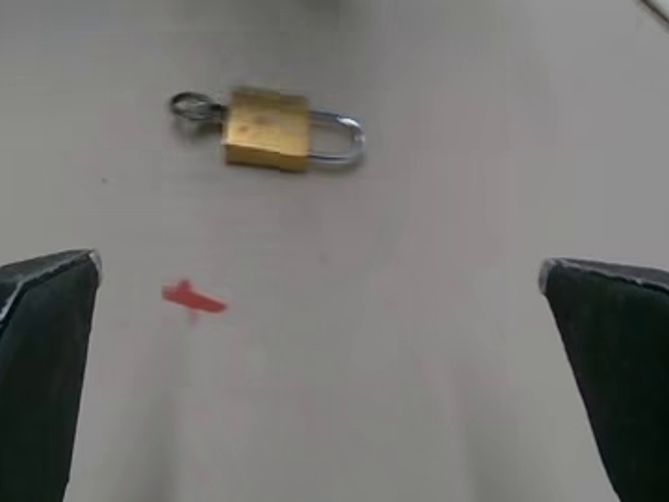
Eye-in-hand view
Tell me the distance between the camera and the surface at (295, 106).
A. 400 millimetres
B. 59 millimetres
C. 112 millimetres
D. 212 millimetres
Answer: D. 212 millimetres
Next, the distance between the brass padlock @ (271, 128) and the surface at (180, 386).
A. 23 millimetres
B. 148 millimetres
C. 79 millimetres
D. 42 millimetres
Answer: C. 79 millimetres
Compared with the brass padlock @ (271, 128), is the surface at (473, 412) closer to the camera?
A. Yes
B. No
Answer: A. Yes
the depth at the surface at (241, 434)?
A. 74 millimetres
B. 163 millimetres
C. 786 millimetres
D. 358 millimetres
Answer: B. 163 millimetres
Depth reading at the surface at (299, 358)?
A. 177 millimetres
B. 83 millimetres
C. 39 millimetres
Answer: A. 177 millimetres
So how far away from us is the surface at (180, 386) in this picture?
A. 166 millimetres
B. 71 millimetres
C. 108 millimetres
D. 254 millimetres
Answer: A. 166 millimetres
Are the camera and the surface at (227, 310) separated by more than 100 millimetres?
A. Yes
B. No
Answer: A. Yes
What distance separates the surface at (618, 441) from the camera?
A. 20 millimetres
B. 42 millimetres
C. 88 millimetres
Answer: C. 88 millimetres
